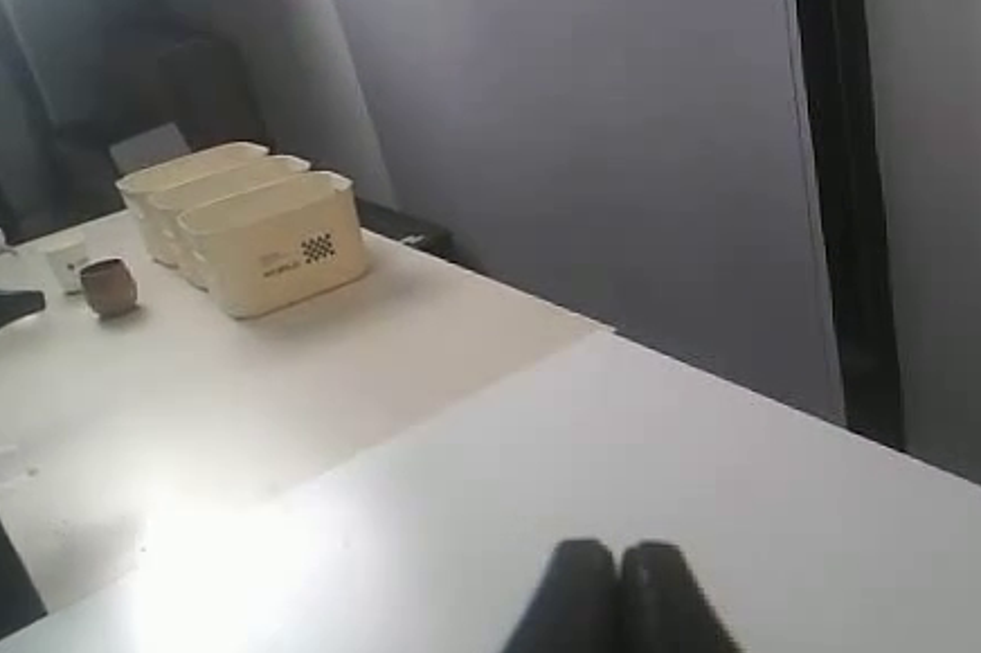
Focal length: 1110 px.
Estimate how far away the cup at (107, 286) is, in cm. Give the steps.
Actual size ≈ 9.0 cm
Endpoints: (95, 261), (121, 313)
Apparent size = √((121 − 95)² + (313 − 261)²) = 58 px
Distance from the camera = focal length × actual size ÷ apparent size = 1110 × 9.0 ÷ 58 = 172.2 cm
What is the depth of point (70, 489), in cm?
127.5
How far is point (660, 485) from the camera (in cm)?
106.1
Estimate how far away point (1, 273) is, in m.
1.72
